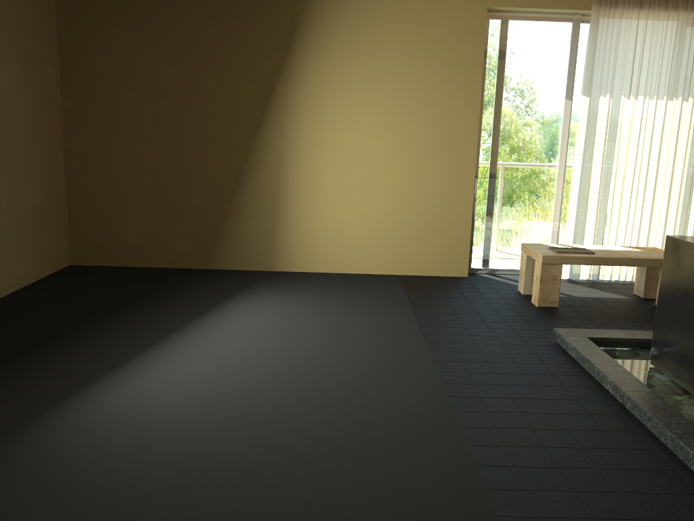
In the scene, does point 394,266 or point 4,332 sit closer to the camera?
point 4,332

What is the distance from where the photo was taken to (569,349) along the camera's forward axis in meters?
3.54

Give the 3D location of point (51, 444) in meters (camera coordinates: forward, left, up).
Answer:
(2.33, 1.15, -0.75)

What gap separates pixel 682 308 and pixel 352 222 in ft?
9.41

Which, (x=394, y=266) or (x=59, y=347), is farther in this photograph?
(x=394, y=266)

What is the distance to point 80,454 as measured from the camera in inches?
89.2

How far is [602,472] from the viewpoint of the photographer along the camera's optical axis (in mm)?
2267

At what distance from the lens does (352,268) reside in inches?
213

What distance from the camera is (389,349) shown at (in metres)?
3.51

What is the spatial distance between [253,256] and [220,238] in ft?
1.09

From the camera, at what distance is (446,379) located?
10.2 ft

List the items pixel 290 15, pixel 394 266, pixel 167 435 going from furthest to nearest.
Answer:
1. pixel 394 266
2. pixel 290 15
3. pixel 167 435

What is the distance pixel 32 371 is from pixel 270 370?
1.19 metres

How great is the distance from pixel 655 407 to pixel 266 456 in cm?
172

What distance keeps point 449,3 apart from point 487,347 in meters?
2.99

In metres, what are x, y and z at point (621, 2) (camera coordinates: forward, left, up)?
(4.97, -2.27, 2.06)

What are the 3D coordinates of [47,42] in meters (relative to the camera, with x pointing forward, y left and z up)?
(4.85, 2.41, 1.68)

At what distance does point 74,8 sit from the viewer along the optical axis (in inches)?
196

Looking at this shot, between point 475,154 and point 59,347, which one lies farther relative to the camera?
point 475,154

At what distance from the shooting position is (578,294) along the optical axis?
4939 millimetres

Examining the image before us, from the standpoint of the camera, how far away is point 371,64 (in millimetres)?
5085

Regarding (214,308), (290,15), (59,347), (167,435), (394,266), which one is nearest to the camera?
(167,435)

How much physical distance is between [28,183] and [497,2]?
4026mm
